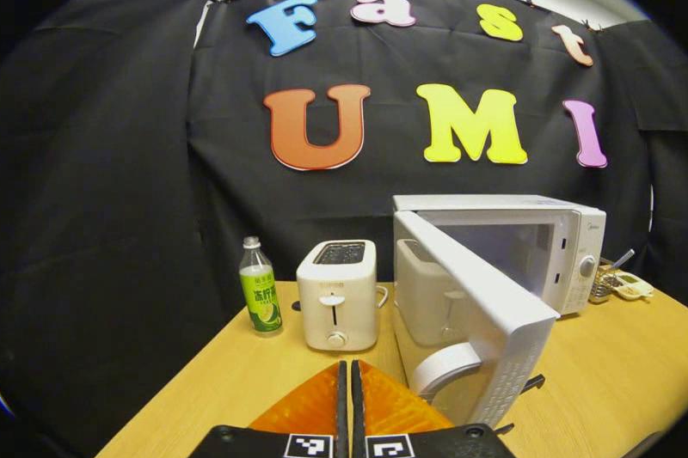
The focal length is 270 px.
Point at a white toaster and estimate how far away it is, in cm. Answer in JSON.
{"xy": [336, 294], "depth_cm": 38.4}
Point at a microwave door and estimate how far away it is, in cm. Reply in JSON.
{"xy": [488, 316], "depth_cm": 11.5}
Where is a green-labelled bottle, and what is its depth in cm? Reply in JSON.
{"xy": [259, 288], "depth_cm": 43.6}
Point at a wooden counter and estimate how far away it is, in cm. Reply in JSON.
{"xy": [212, 393], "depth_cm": 29.8}
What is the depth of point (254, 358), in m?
0.392
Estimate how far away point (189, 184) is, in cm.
67.2
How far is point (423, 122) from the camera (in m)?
0.696
